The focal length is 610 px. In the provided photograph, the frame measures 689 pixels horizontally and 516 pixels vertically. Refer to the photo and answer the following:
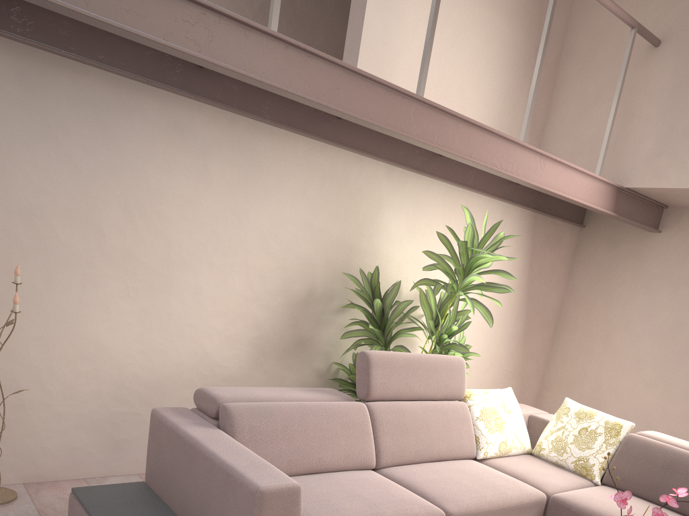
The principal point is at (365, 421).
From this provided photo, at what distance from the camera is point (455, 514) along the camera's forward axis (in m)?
2.77

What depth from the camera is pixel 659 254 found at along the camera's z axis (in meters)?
4.91

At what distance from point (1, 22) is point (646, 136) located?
392 cm

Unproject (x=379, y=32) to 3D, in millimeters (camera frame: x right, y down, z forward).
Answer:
(90, -2391, 3751)

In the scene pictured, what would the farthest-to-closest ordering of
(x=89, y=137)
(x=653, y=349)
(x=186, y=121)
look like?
(x=653, y=349) > (x=186, y=121) > (x=89, y=137)

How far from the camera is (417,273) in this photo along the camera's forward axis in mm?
4392

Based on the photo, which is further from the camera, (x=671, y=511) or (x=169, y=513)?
(x=671, y=511)

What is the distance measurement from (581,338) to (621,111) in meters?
1.84

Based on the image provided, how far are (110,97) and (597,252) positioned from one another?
4.05 m

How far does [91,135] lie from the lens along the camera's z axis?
2870 mm

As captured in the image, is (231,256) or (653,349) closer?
(231,256)

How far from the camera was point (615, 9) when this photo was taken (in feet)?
12.5

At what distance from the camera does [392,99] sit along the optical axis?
3.01 meters

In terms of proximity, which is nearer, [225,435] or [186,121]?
[225,435]

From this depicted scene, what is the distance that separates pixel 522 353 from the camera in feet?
17.9

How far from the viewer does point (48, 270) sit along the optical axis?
2925 millimetres

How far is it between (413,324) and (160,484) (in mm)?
2435

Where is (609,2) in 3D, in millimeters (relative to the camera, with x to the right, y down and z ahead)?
(1504, -2582, 3758)

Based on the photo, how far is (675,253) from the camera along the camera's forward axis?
482cm

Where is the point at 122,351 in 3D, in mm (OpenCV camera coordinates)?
(-1293, -372, 3254)

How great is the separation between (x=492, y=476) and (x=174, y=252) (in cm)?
209

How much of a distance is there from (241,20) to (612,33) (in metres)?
3.31

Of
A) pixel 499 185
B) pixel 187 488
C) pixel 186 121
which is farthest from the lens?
pixel 499 185
